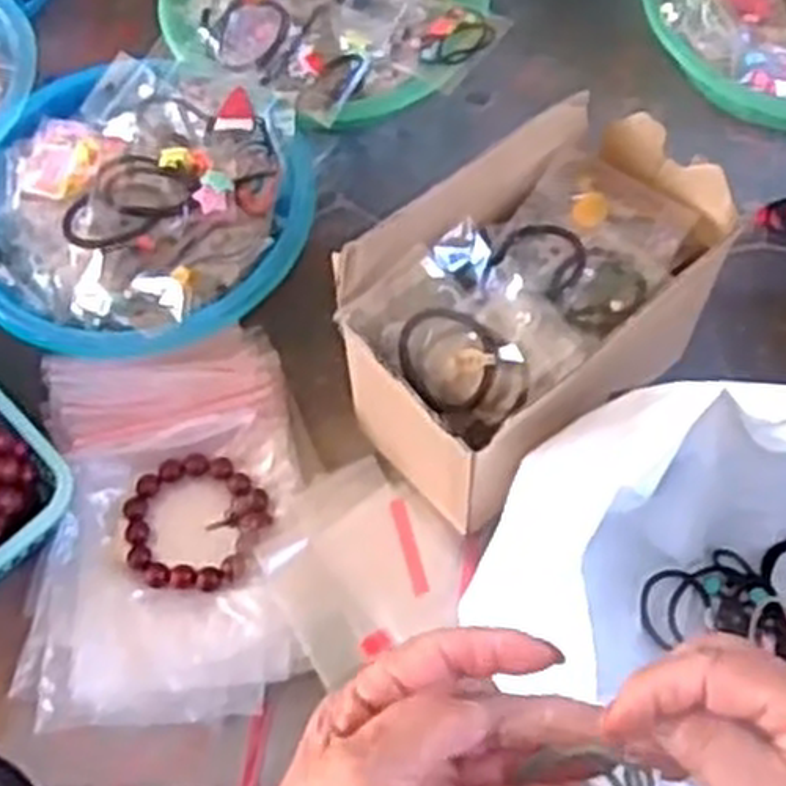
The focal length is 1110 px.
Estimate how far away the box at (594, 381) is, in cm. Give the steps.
Opposite edges: (380, 459), (714, 164)
Actual size ≈ 26.4 cm
Apparent size = sqrt((714 - 380)^2 + (459 - 164)^2) = 446 px
Depth = focal length * actual size / apparent size = 1110 * 26.4 / 446 = 65.7 cm
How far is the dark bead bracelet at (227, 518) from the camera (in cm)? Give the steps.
Opposite edges: (121, 517), (274, 517)
Actual size ≈ 9.1 cm
Apparent size = 274 - 121 = 153 px
Depth = focal length * actual size / apparent size = 1110 * 9.1 / 153 = 66.0 cm
